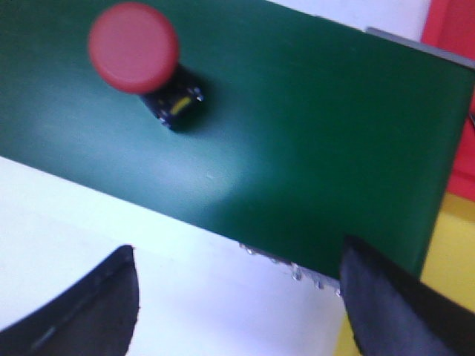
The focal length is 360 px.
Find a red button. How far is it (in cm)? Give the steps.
Location: (134, 50)
Endpoints: (100, 14), (166, 80)
Size in pixels = sqrt((166 - 100)^2 + (80 - 14)^2) = 93 px
Real size: about 3.7 cm
Distance = focal length * real size / size in pixels = 360 * 3.7 / 93 = 14.3 cm
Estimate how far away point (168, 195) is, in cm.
22.8
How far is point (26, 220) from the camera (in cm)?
29.6
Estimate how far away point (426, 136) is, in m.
0.231
